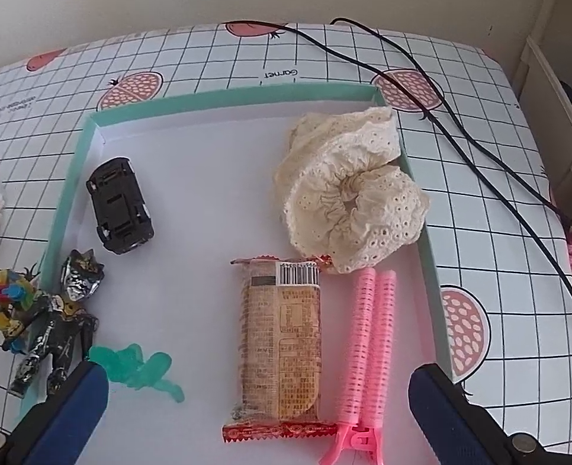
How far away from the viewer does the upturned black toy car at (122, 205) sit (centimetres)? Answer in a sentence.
Measured from the camera, the upturned black toy car at (122, 205) is 21.0 centimeters away.
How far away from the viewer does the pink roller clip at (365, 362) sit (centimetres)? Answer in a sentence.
Measured from the camera, the pink roller clip at (365, 362) is 16.7 centimeters away.
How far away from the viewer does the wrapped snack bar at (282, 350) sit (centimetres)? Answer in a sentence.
Measured from the camera, the wrapped snack bar at (282, 350) is 16.8 centimeters away.
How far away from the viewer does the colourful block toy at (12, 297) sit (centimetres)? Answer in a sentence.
Measured from the camera, the colourful block toy at (12, 297) is 17.4 centimeters away.
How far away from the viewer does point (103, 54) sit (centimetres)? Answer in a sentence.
Measured from the camera, point (103, 54) is 35.4 centimeters away.
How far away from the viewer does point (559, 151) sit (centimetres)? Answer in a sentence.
Measured from the camera, point (559, 151) is 31.0 centimeters away.
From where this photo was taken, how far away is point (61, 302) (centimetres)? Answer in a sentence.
The z-distance from the camera to point (61, 302) is 17.4 centimeters.
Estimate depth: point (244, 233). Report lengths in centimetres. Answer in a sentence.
The depth of point (244, 233) is 22.6 centimeters.
